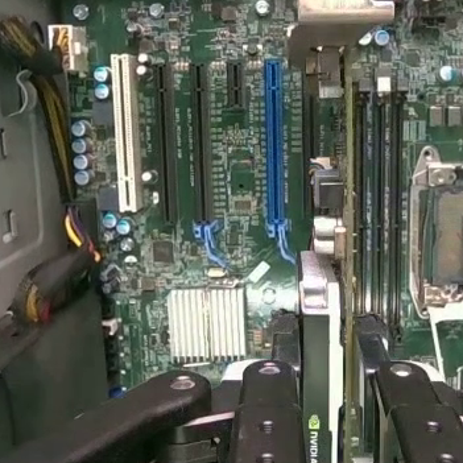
Question: If you pull the gpu toward the centre of the photo, on which side of it are you, right or left?
Answer: Left.

Question: If you stood in front of the camera looking at it, would the gpu be on your right?
Answer: No.

